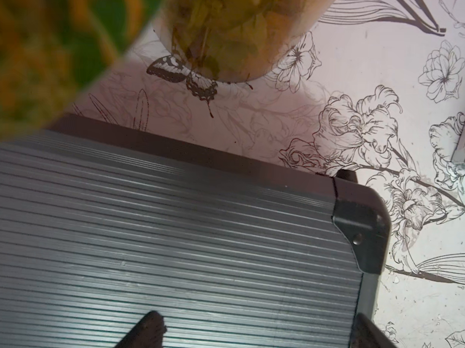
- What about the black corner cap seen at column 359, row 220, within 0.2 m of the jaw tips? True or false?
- true
